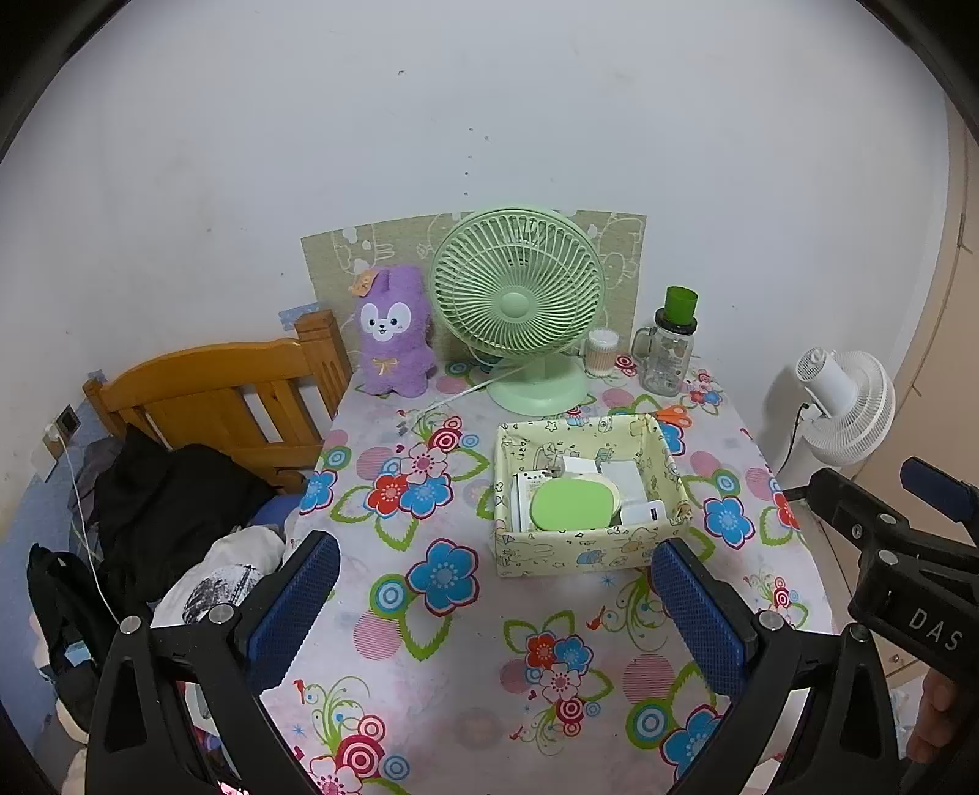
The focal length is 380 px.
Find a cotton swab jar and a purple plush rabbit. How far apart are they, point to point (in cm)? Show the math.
Cotton swab jar: pixel (599, 351), depth ~ 64.2 cm
Purple plush rabbit: pixel (391, 333), depth ~ 59.3 cm
Difference in the image plane ~ 35.8 cm
Depth difference = 64.2 - 59.3 = 4.9 cm
Total distance = sqrt(difference in the image plane**2 + depth difference**2) = sqrt(35.8**2 + 4.9**2) = 36.1 cm
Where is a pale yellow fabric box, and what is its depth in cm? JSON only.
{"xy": [576, 557], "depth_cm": 36.6}
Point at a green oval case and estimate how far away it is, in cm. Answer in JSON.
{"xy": [571, 505], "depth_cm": 41.7}
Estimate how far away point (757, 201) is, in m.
0.489
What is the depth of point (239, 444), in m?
0.840
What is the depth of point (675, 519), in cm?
33.2
